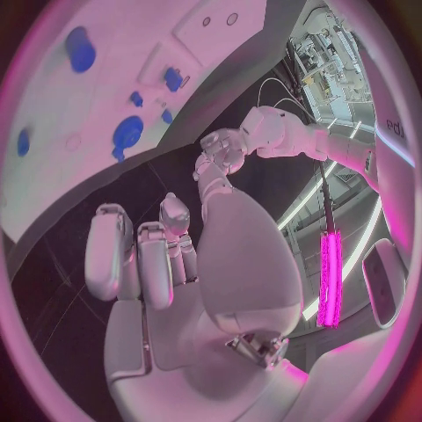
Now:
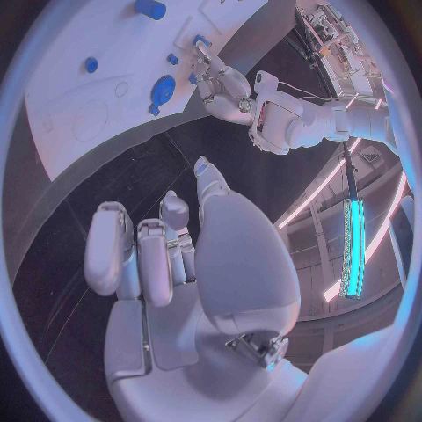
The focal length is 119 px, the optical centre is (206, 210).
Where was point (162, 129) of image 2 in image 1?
[132, 166]
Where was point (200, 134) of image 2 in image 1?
[178, 159]
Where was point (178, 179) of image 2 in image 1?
[154, 207]
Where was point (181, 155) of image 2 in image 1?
[158, 180]
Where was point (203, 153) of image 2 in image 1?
[181, 179]
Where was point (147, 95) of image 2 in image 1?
[108, 140]
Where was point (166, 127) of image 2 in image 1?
[137, 164]
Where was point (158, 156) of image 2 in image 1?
[134, 181]
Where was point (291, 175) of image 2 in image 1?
[269, 202]
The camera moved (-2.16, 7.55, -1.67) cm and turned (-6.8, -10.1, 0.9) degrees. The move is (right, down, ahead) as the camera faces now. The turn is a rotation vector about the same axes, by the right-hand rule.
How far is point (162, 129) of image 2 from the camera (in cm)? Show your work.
Same point in image 1: (132, 166)
Lens distortion: too large to triangulate
Estimated depth ≈ 34.5 cm
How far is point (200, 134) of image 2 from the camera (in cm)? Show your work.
Same point in image 1: (178, 159)
Lens distortion: too large to triangulate
Estimated depth ≈ 94.2 cm
